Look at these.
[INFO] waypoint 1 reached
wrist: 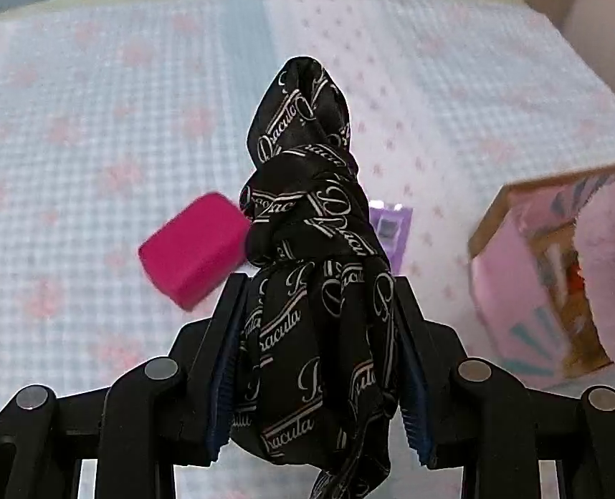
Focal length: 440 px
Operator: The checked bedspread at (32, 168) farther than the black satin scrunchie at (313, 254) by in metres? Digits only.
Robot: 0.346
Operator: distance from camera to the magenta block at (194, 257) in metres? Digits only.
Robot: 0.376
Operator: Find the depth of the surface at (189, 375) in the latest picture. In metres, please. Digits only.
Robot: 0.081
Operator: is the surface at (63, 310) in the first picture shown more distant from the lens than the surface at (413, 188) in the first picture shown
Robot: No
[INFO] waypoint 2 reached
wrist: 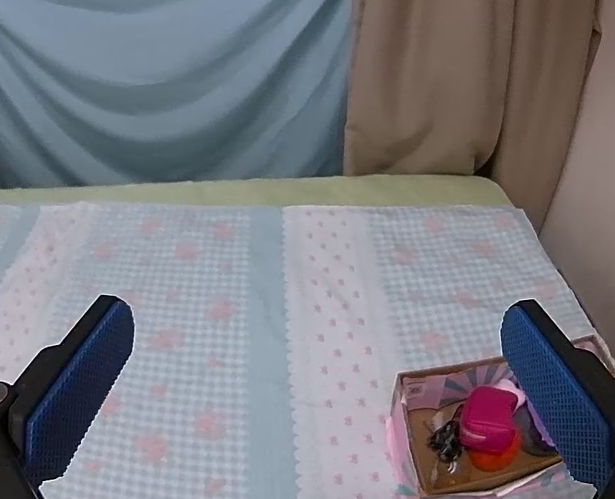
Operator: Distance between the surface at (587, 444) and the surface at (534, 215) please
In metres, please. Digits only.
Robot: 1.168
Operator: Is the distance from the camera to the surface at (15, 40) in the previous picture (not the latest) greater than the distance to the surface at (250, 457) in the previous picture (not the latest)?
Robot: Yes
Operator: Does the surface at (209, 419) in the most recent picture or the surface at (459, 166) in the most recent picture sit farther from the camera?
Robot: surface at (459, 166) in the most recent picture
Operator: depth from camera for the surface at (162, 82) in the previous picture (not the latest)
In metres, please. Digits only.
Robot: 0.535
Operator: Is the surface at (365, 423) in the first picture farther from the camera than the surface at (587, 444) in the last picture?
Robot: Yes
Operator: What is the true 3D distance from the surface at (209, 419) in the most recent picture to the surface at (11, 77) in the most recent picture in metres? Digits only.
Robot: 1.060
